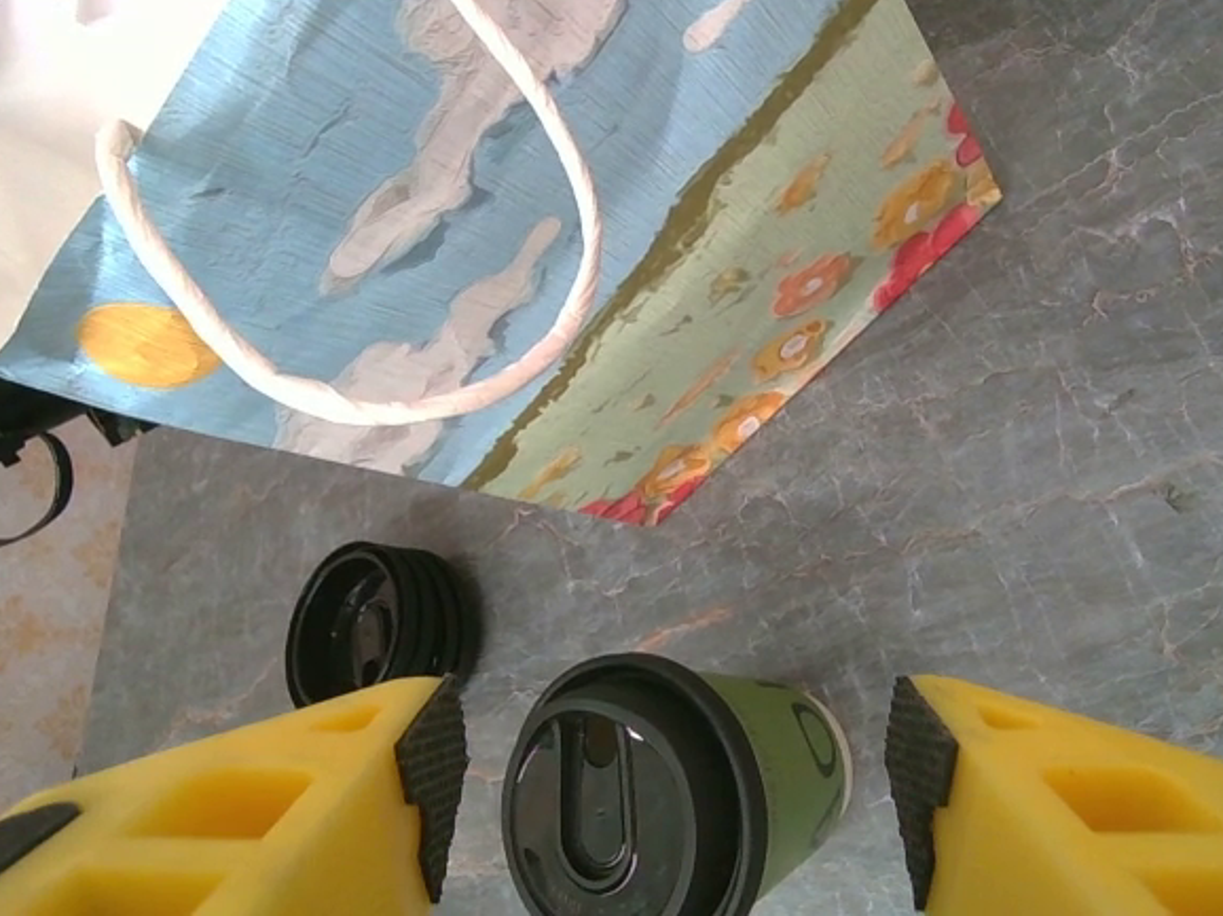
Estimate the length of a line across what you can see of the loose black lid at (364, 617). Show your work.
Physical size ~ 9.5 cm
Edges: (288, 631), (463, 600)
Size in pixels = sqrt((463 - 288)**2 + (631 - 600)**2) = 178 px
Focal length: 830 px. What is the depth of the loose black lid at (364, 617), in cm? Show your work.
Distance from the camera = focal length * physical size / size in pixels = 830 * 9.5 / 178 = 44.3 cm
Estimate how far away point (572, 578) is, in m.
0.408
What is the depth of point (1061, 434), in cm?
30.1
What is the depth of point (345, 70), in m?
0.158
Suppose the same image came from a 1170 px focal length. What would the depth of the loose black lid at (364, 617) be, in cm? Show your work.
Distance from the camera = focal length * physical size / size in pixels = 1170 * 9.5 / 178 = 62.4 cm
